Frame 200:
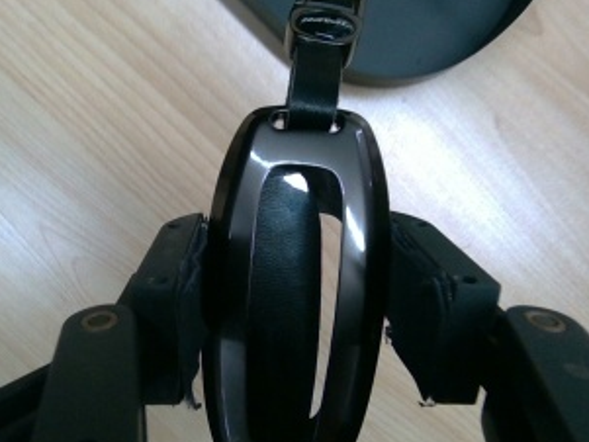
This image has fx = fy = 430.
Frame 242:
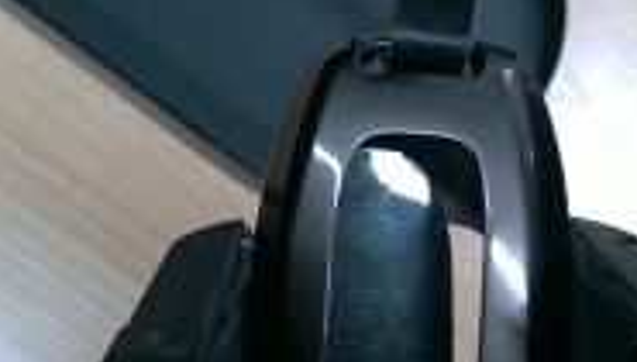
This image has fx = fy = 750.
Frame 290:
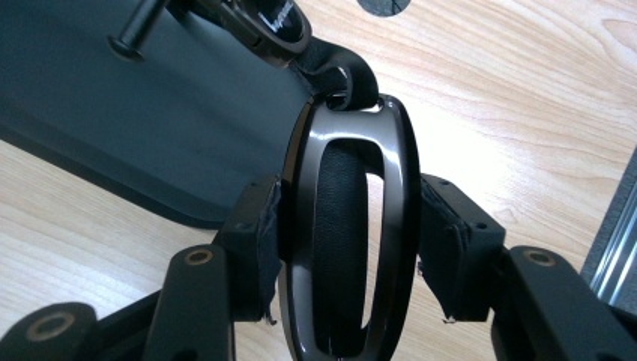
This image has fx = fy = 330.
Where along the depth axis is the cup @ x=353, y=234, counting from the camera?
Approx. 9.3 cm.
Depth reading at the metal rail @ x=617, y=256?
Approx. 67.8 cm.
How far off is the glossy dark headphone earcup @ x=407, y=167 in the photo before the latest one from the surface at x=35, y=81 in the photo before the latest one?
Approx. 27.7 cm.
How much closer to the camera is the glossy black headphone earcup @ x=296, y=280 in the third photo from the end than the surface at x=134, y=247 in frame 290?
16.8 cm.
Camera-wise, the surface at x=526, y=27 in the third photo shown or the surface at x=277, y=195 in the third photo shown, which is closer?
The surface at x=277, y=195 in the third photo shown.
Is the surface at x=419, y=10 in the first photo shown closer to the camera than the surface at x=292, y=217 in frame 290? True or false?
False.
